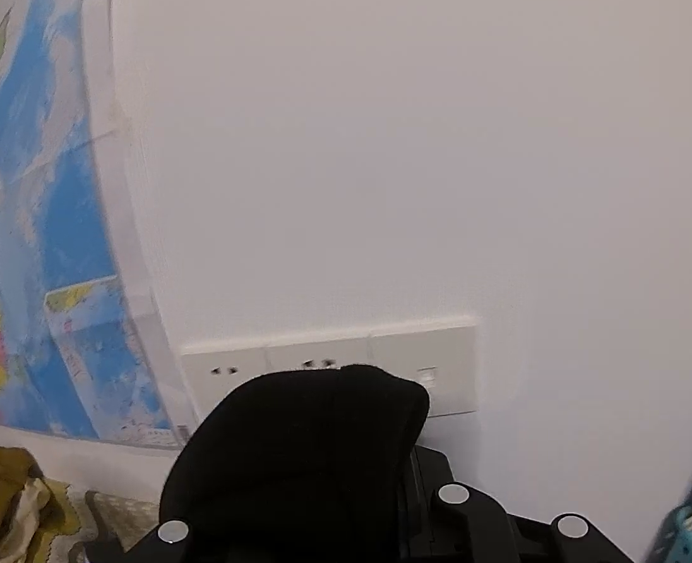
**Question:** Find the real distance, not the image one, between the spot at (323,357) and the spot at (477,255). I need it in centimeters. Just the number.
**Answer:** 14.2

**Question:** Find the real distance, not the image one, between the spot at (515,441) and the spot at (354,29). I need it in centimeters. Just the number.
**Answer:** 37.2

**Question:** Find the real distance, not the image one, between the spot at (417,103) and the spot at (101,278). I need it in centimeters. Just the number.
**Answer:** 30.5

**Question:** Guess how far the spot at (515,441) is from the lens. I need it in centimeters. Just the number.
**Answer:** 32.3

